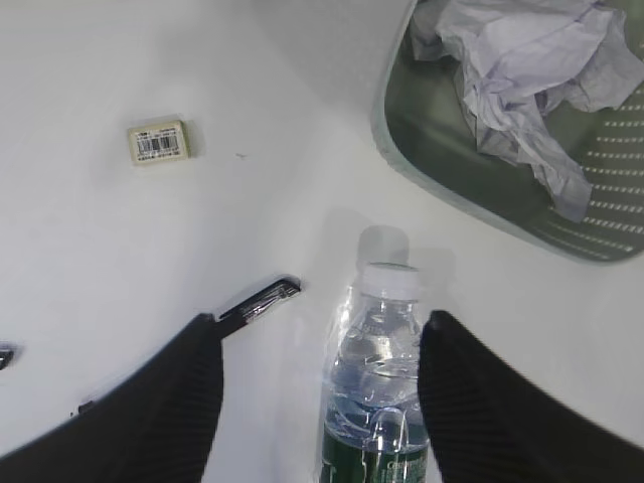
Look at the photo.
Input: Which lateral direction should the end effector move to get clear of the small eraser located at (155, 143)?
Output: right
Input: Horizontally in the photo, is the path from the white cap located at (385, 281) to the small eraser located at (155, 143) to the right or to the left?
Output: left
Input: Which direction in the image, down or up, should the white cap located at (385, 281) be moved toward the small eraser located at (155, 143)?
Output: up
